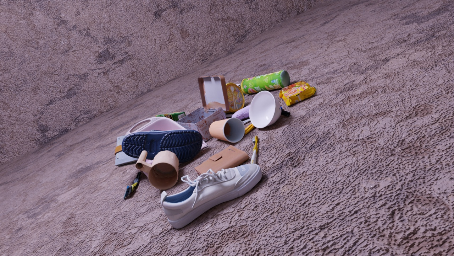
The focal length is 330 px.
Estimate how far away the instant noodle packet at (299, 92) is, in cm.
114.0
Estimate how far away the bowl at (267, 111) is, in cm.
103.5
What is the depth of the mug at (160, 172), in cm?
95.7
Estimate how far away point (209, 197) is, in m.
0.70
